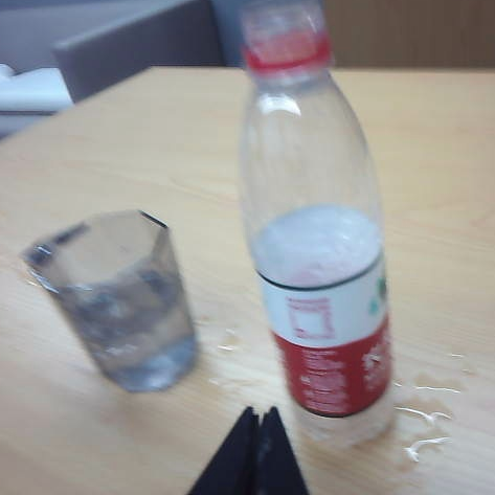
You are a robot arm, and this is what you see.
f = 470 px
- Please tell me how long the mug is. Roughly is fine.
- I'd put the mug at 5 in.
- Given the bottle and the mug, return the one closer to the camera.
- the bottle
